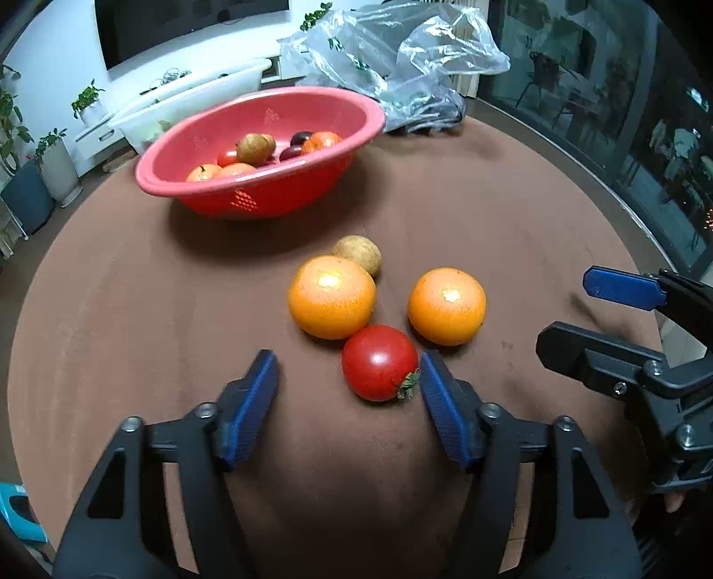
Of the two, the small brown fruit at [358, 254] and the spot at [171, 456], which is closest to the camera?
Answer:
spot at [171, 456]
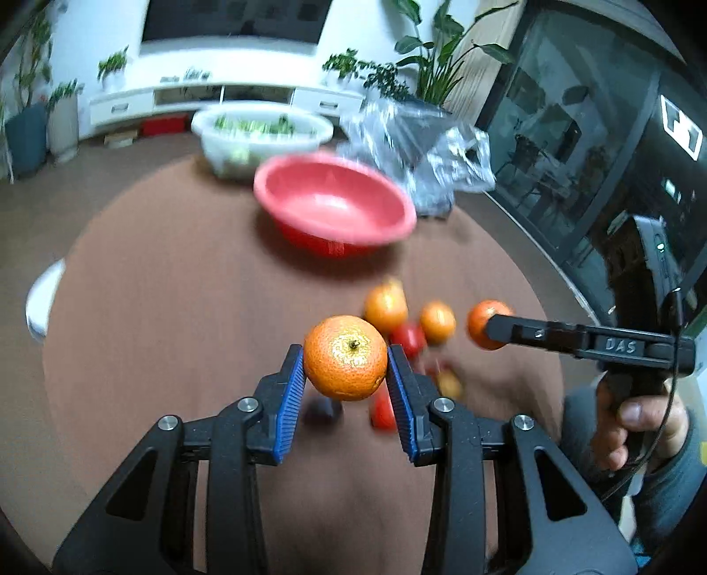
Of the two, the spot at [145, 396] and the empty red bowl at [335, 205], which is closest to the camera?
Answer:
spot at [145, 396]
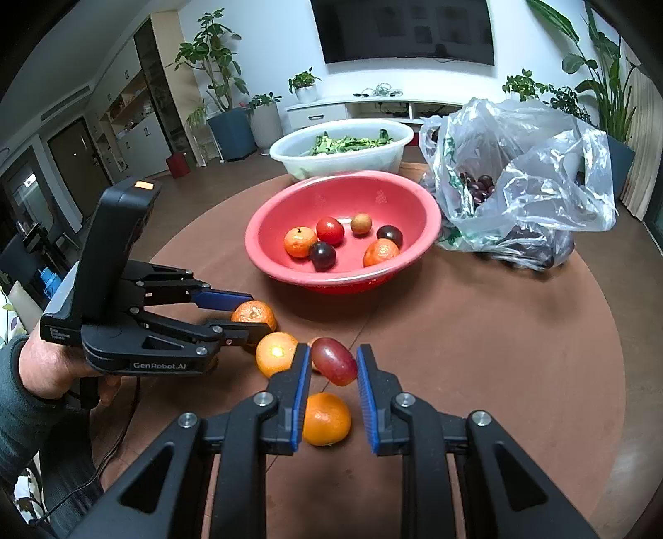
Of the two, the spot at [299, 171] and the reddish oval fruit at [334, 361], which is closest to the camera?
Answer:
reddish oval fruit at [334, 361]
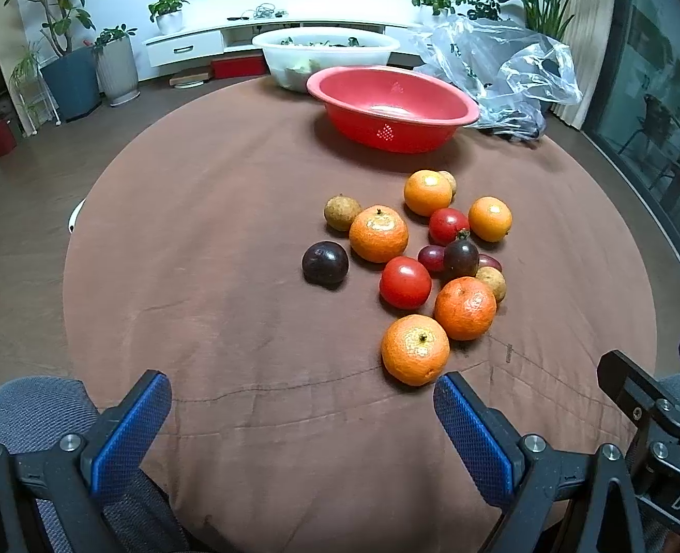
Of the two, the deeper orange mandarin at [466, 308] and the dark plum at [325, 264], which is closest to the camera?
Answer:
deeper orange mandarin
